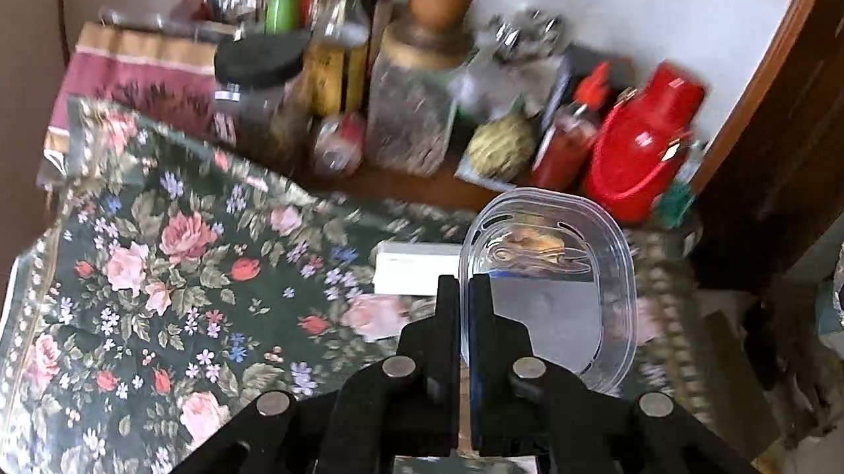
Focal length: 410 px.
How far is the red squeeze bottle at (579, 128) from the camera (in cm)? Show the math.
True size: about 5.3 cm
Endpoints: (554, 116), (596, 136)
Apparent size = sqrt((596 - 554)^2 + (136 - 116)^2) = 47 px
Depth = focal length * true size / apparent size = 410 * 5.3 / 47 = 46.2 cm
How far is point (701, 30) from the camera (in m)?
0.629
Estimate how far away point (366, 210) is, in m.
0.365
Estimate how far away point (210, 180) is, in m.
0.342
